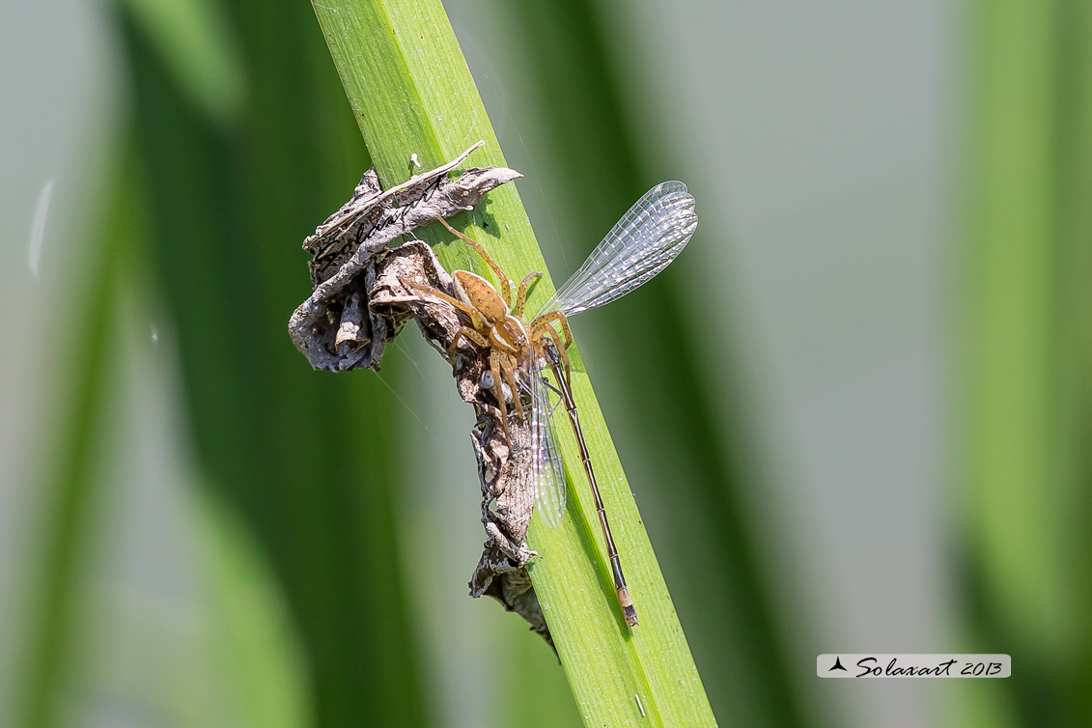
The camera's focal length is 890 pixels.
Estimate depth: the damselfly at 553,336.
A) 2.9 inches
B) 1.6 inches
A

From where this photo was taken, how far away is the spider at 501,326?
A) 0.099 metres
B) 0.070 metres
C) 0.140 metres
B

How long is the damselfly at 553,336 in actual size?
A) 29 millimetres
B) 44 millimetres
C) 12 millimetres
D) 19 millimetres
A

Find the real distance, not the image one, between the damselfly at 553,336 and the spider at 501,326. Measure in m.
0.006 metres.

